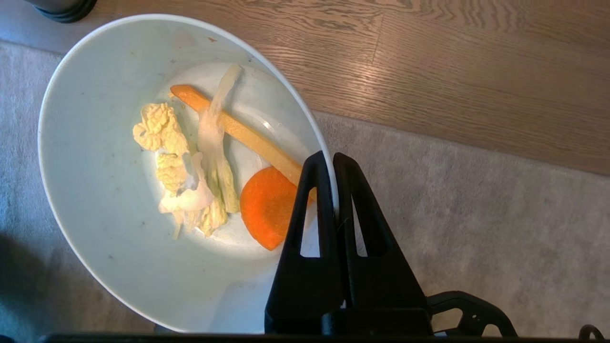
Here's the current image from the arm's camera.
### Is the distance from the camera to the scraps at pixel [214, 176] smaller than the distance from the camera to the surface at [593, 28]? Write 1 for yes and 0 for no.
1

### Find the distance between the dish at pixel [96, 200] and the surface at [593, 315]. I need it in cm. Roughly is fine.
I'd say 105 cm.

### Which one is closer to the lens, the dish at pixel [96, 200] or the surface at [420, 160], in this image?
The dish at pixel [96, 200] sits closer.

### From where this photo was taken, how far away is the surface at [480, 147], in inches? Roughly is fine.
Around 29 in.

